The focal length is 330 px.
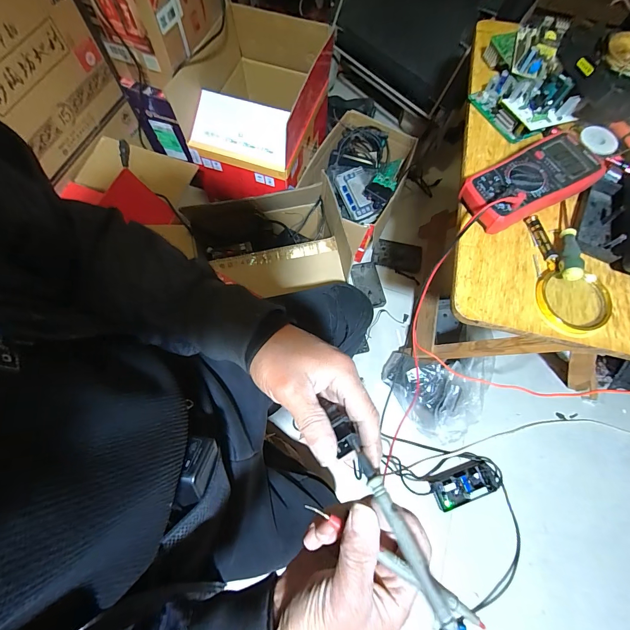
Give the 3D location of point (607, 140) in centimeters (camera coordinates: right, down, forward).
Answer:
(42.0, -25.1, 47.3)

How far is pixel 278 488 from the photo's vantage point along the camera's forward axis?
1.965 feet

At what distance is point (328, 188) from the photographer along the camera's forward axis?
697 mm

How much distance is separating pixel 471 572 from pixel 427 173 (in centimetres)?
122.5

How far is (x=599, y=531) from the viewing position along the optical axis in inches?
32.29

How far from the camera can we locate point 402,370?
86.9 centimetres

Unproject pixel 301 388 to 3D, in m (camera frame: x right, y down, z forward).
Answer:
(-0.011, 0.058, 0.257)

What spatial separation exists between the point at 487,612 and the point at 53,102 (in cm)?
148.4

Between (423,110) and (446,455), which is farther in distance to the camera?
(423,110)

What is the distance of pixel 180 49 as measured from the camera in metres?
0.80

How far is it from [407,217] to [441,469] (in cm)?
79.1

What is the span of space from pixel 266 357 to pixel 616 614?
1.11 m

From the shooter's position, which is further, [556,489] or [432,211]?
[432,211]

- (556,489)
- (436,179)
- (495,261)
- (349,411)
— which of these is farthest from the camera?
(436,179)

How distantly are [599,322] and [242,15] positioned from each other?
1.08 meters

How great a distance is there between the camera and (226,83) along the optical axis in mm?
1022

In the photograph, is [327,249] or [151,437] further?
[327,249]

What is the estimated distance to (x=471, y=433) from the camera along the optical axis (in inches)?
34.69

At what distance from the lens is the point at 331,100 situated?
1.23m

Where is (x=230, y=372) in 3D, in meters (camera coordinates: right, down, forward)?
(-0.134, 0.091, 0.519)

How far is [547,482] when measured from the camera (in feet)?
2.82

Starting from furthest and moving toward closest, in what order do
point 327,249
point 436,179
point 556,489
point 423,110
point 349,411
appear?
point 436,179 → point 423,110 → point 556,489 → point 327,249 → point 349,411

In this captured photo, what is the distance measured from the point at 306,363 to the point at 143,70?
975 mm
